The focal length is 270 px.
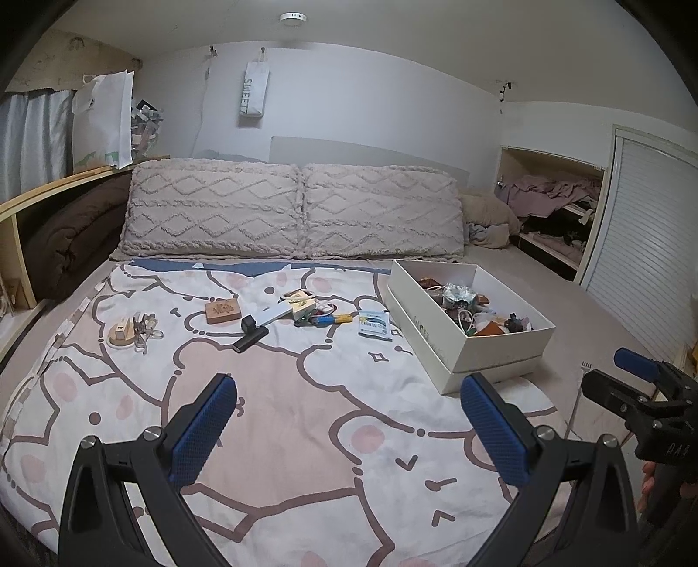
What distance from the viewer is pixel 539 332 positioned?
1.327ft

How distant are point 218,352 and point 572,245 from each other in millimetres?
1630

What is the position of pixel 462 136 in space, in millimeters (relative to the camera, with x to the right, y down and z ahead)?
(701, -984, 1287)

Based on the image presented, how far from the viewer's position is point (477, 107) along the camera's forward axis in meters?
1.19

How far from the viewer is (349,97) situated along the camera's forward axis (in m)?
1.09

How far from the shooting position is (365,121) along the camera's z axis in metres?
1.18

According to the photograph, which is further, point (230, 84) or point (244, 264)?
point (230, 84)

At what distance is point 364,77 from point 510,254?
1.20 meters

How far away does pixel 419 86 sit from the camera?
109.7 cm

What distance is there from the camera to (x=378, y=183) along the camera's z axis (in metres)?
0.96

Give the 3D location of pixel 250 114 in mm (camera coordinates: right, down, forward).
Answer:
(-453, -874, 986)

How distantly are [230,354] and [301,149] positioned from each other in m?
1.15

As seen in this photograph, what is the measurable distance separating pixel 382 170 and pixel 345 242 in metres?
0.36

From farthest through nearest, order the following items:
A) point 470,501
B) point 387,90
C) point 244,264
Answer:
point 387,90
point 244,264
point 470,501

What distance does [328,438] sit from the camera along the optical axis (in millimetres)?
314

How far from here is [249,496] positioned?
22.2 cm

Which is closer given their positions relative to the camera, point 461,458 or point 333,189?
point 461,458
